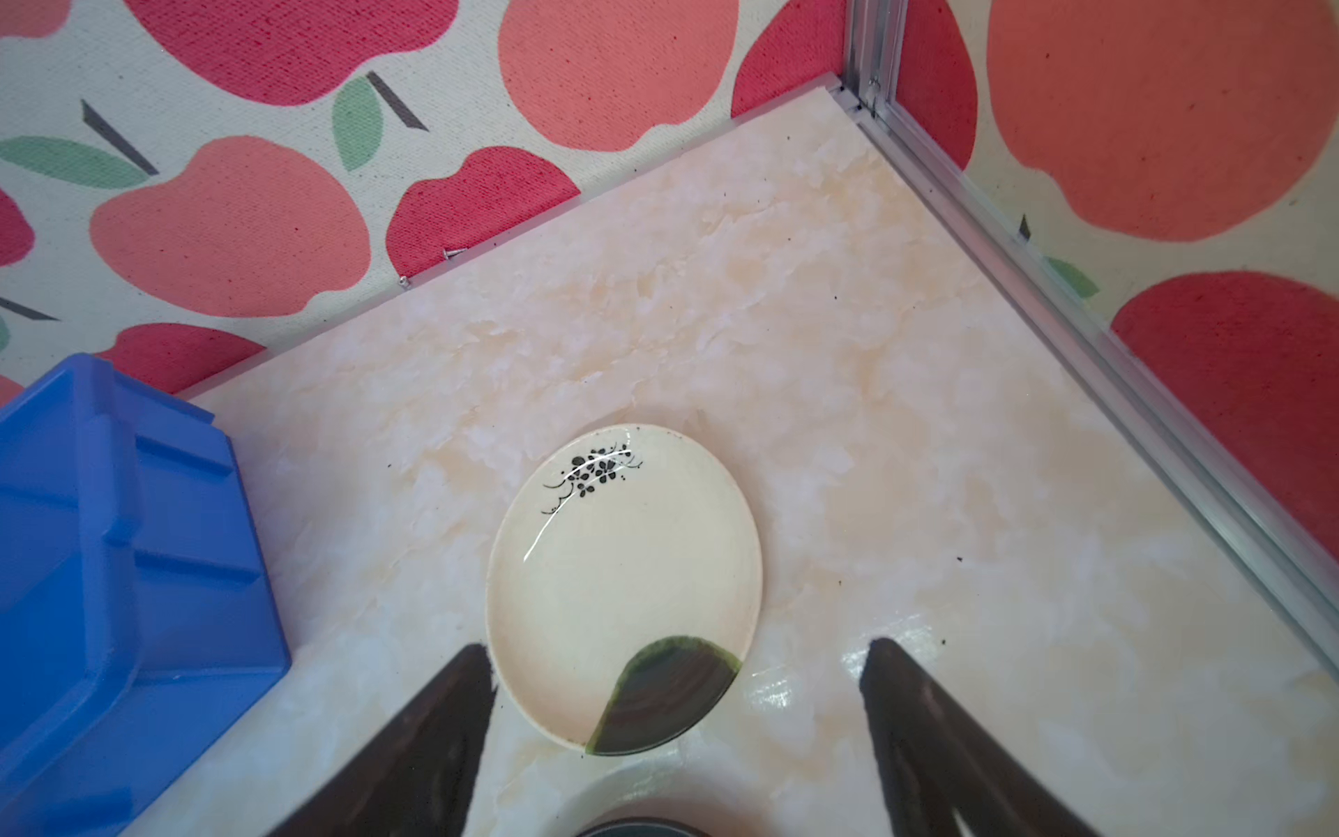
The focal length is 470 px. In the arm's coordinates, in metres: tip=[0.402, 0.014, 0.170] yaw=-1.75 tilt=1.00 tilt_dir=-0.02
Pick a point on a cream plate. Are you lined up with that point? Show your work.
Cream plate: at (625, 565)
Going straight down, the gripper lands at: (745, 676)
Gap right in the image ~ -0.062 m
Gap up in the image ~ 0.052 m
Image right, in the arm's axes = (cos(yaw), sin(yaw)) = (cos(-1.75), sin(-1.75)) = (-0.178, -0.984)
Image up, in the arm's axes = (-sin(yaw), cos(yaw)) = (0.984, -0.178)
Move = gap right * image right + gap up * image up = -0.062 * (-0.178, -0.984) + 0.052 * (0.984, -0.178) = (0.062, 0.052) m
Target = tip + move = (0.402, 0.014) + (0.062, 0.052) = (0.464, 0.066) m
Distance to move = sqrt(0.062**2 + 0.052**2) = 0.081 m
Lined up (within 0.02 m)? 0.081 >= 0.02, so no
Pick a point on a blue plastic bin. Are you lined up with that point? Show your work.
Blue plastic bin: at (141, 635)
Going straight down, the gripper lands at: (745, 676)
Gap right in the image ~ -0.276 m
Gap up in the image ~ 0.017 m
Image right, in the arm's axes = (cos(yaw), sin(yaw)) = (cos(-1.75), sin(-1.75)) = (-0.178, -0.984)
Image up, in the arm's axes = (-sin(yaw), cos(yaw)) = (0.984, -0.178)
Move = gap right * image right + gap up * image up = -0.276 * (-0.178, -0.984) + 0.017 * (0.984, -0.178) = (0.066, 0.269) m
Target = tip + move = (0.402, 0.014) + (0.066, 0.269) = (0.468, 0.283) m
Distance to move = sqrt(0.066**2 + 0.269**2) = 0.277 m
Lined up (within 0.02 m)? 0.277 >= 0.02, so no
